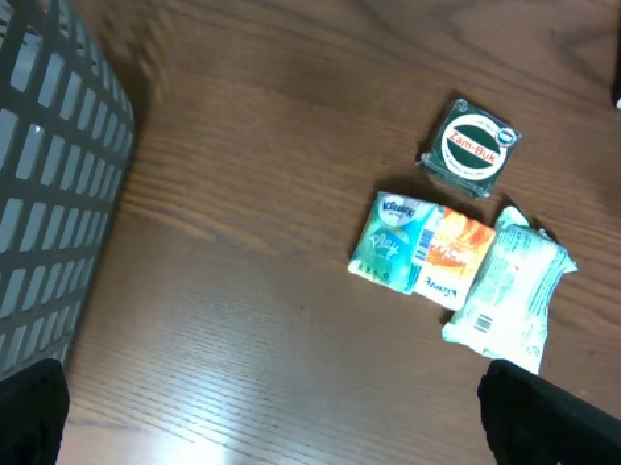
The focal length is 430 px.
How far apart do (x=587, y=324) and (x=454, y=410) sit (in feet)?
0.460

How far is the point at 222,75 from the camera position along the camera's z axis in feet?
1.259

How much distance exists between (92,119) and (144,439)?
0.276 metres

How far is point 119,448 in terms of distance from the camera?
362 millimetres

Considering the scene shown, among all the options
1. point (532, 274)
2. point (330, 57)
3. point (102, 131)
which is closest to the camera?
point (102, 131)

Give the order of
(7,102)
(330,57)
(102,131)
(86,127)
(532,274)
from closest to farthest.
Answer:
(7,102)
(86,127)
(102,131)
(532,274)
(330,57)

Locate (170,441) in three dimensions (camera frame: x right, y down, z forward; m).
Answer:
(-0.124, 0.185, 0.366)

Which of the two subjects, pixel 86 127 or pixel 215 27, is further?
pixel 215 27

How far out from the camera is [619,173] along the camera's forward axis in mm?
408

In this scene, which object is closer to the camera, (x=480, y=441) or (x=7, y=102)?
(x=7, y=102)

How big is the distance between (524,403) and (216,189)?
13.00 inches

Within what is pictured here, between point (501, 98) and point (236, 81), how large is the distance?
24.0 centimetres

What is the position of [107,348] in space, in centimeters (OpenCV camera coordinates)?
(-18.1, 10.4, 36.5)

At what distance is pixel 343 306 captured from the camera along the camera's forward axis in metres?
0.383

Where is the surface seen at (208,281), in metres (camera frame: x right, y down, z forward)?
(-0.091, 0.043, 0.375)

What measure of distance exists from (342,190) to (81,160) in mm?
216

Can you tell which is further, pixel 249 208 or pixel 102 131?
pixel 249 208

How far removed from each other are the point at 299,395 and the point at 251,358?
0.054 metres

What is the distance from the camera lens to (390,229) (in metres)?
0.353

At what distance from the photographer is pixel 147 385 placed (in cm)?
36.6

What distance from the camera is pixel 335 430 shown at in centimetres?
37.8

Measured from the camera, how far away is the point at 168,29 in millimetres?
382

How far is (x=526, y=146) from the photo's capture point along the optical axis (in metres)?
0.402
